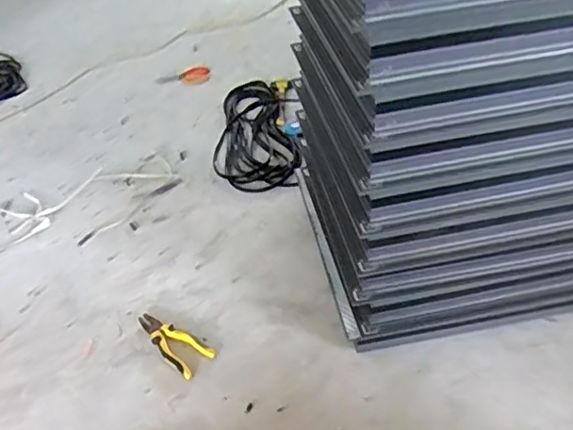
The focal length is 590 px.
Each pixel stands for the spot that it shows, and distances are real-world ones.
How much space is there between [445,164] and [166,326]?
0.633 m

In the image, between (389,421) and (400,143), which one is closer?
(400,143)

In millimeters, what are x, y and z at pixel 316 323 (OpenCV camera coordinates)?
(58, 214, 1158)

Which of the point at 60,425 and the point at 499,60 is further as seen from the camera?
the point at 60,425

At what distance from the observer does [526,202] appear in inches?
36.53

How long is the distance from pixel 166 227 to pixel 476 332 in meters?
0.742

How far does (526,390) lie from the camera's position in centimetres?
103.0

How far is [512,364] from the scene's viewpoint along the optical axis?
1074 mm

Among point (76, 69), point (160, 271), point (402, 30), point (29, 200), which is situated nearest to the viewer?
point (402, 30)

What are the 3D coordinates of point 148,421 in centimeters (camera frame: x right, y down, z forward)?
(-23.5, 35.2, 100.1)

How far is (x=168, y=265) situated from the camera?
1.324 metres

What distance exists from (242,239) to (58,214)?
47.2 centimetres

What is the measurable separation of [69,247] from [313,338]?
637 mm

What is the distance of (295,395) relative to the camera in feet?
3.412

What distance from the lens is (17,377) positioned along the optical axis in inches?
43.57

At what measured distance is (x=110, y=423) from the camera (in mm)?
1003

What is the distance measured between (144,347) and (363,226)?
1.744 feet

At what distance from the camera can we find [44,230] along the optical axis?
1418 mm

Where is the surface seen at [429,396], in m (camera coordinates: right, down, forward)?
(0.258, 0.328, 1.062)

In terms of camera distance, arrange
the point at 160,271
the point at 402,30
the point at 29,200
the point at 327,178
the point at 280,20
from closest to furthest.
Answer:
the point at 402,30 < the point at 327,178 < the point at 160,271 < the point at 29,200 < the point at 280,20

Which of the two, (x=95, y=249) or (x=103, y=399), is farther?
(x=95, y=249)

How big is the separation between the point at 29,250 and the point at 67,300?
0.743 ft

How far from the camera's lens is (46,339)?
1.165 metres
